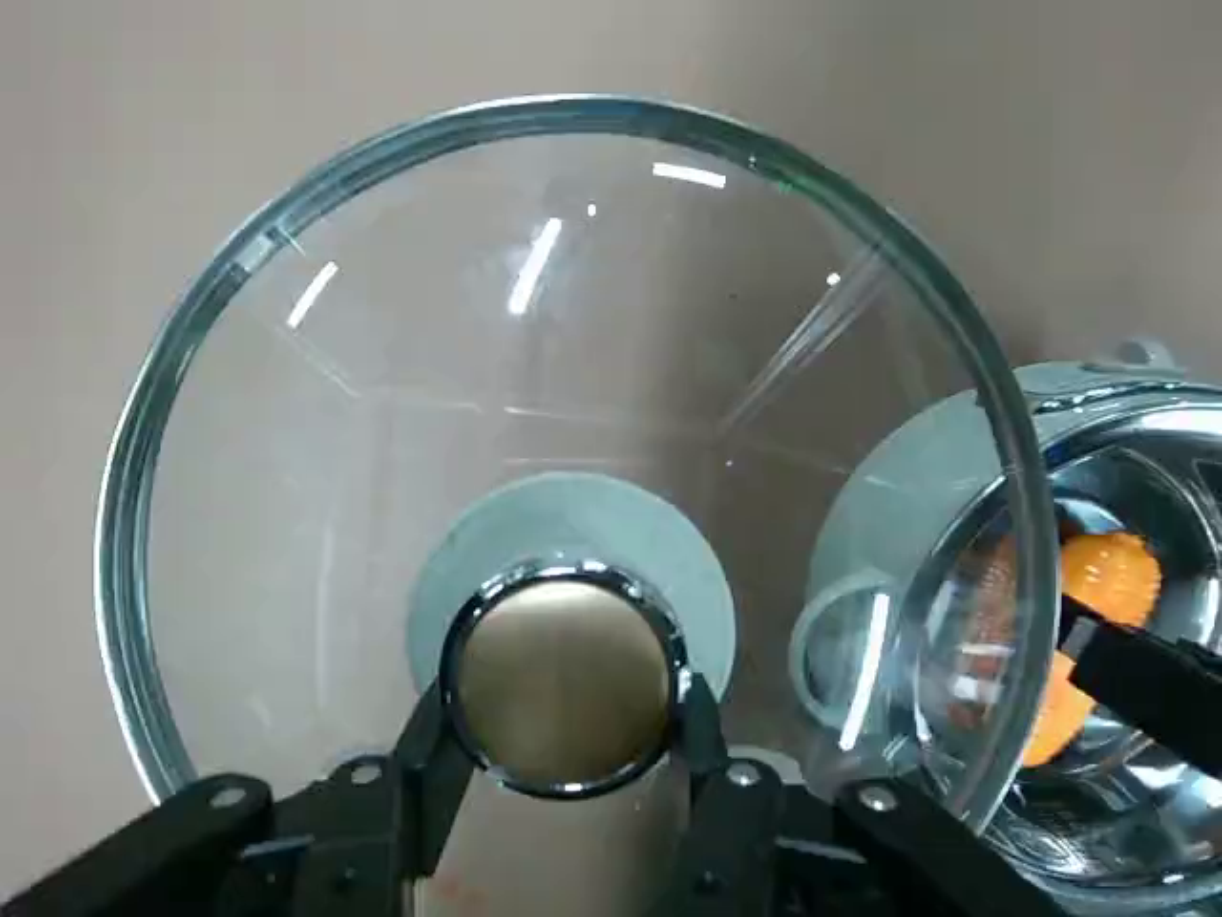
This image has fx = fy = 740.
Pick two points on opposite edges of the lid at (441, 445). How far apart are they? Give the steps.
True span ≈ 23.3 cm
Endpoints: (114, 452), (1032, 434)
Apparent span = sqrt((1032 - 114)^2 + (452 - 434)^2) = 918 px
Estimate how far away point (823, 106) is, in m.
0.397
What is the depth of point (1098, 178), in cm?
40.4
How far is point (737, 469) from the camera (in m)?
0.415
